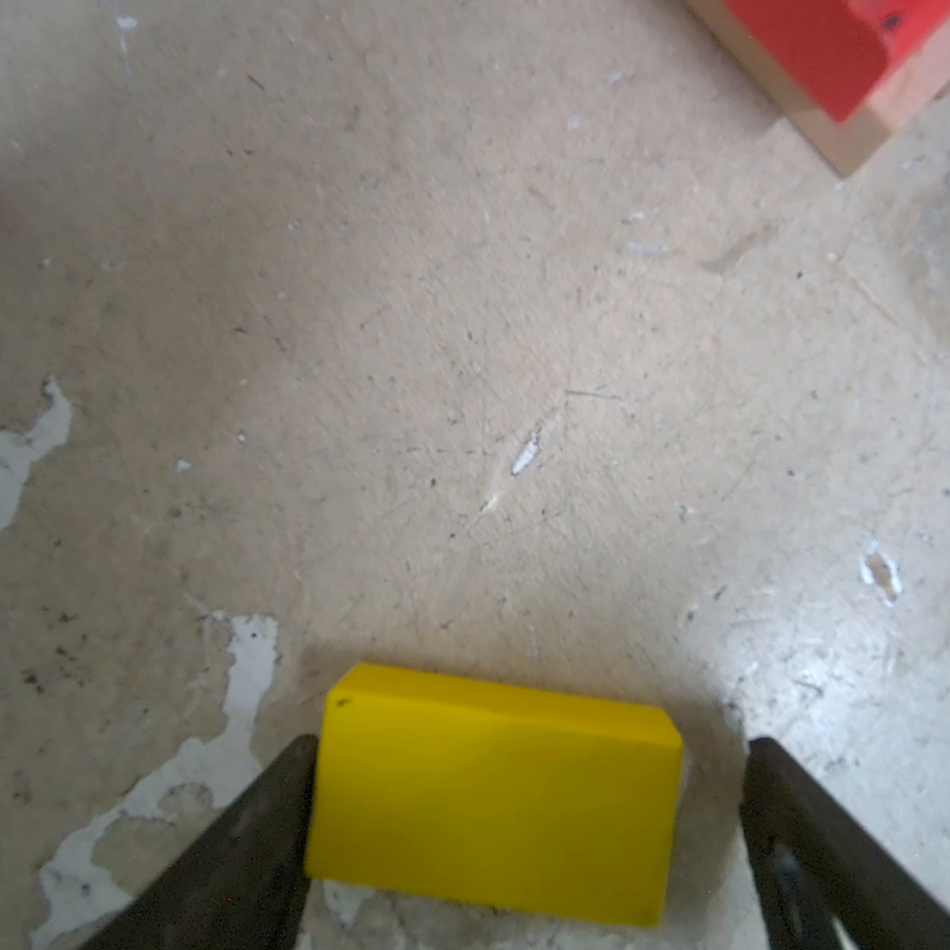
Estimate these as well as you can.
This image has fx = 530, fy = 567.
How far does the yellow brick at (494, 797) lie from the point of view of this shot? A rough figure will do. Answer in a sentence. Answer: The yellow brick at (494, 797) sits about 8 cm away.
